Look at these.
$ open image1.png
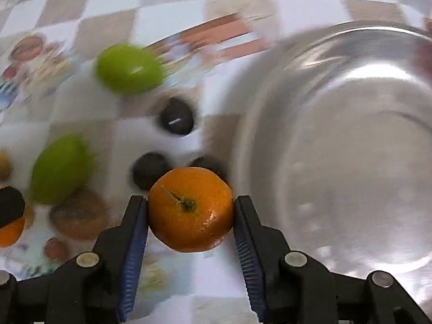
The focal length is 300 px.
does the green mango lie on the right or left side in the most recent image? Left.
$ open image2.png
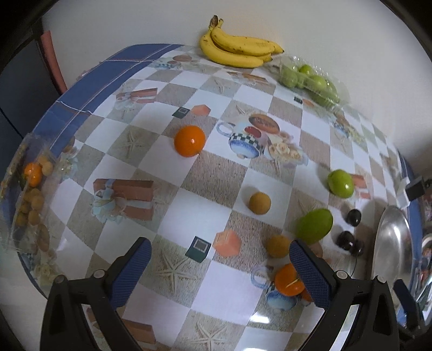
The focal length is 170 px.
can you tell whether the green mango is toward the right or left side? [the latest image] Right.
